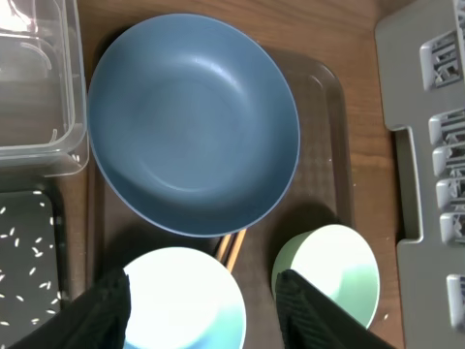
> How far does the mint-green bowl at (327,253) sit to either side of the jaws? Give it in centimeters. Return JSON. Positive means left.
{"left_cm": -14.6}
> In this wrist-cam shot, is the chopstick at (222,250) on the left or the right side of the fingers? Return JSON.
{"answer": "right"}
